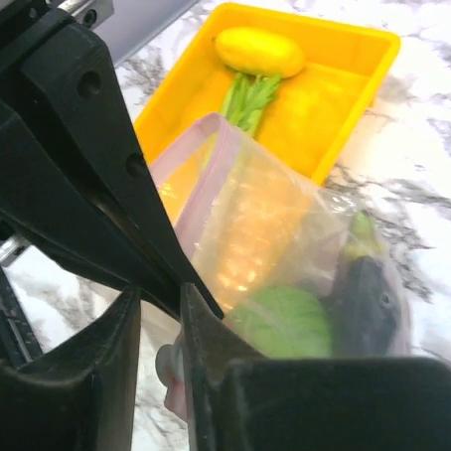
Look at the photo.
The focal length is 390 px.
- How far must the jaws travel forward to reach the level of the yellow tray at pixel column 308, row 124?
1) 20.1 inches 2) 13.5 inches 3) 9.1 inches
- 2)
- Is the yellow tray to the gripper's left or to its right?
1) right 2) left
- 1)
